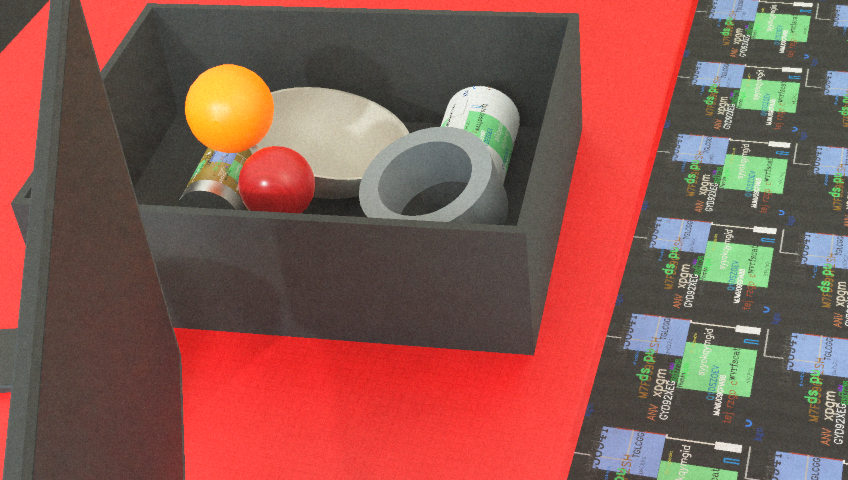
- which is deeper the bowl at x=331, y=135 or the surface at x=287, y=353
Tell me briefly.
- The bowl at x=331, y=135 is farther.
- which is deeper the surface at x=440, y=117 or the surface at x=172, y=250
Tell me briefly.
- The surface at x=440, y=117 is farther.
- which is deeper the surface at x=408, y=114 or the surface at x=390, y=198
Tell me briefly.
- The surface at x=408, y=114 is farther.
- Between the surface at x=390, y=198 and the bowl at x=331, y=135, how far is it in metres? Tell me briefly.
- 0.18 meters or so.
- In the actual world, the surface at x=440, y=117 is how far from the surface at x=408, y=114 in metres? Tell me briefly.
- Close to 0.03 meters.
